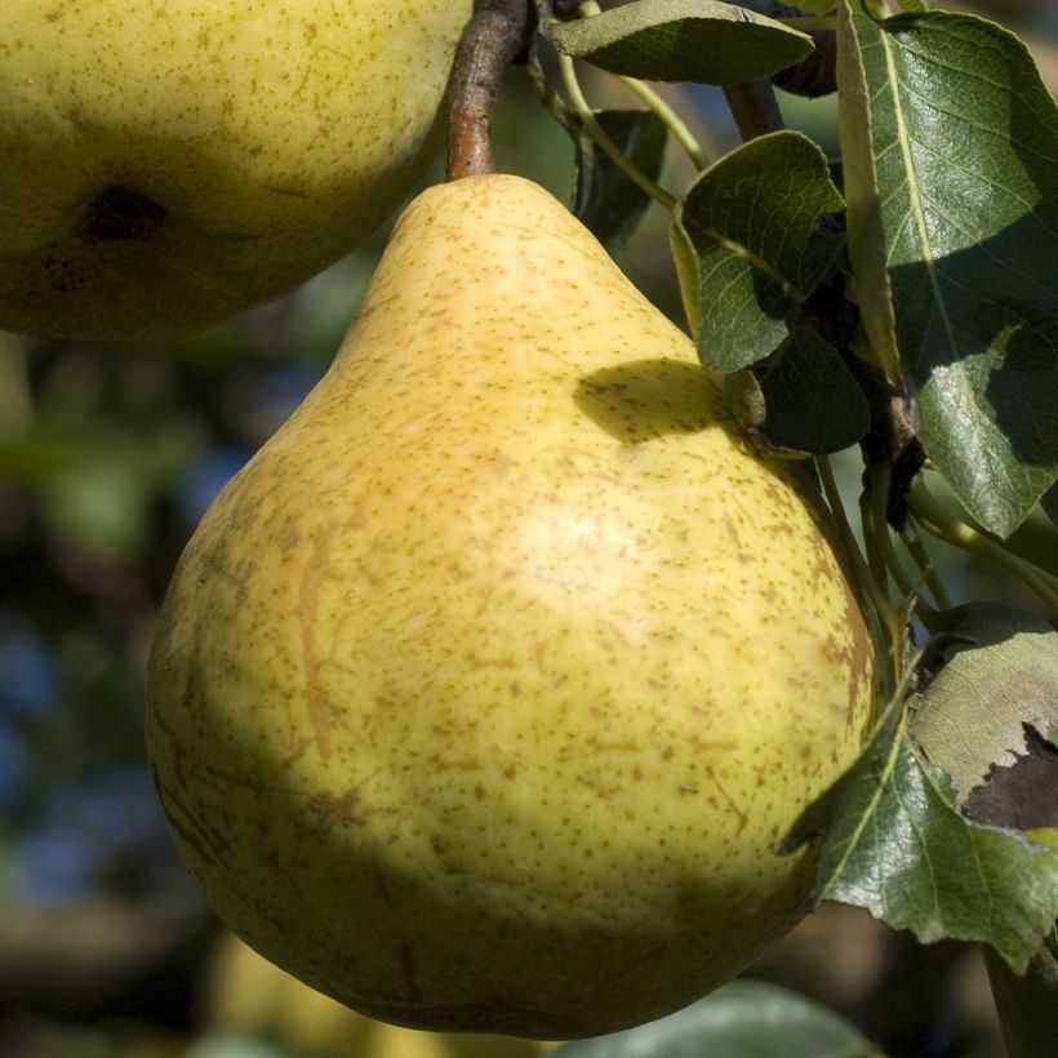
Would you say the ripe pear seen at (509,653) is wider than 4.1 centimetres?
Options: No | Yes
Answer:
Yes
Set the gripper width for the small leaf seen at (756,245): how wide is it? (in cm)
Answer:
1.8 centimetres
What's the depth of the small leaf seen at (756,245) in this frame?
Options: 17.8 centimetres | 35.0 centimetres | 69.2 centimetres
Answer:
35.0 centimetres
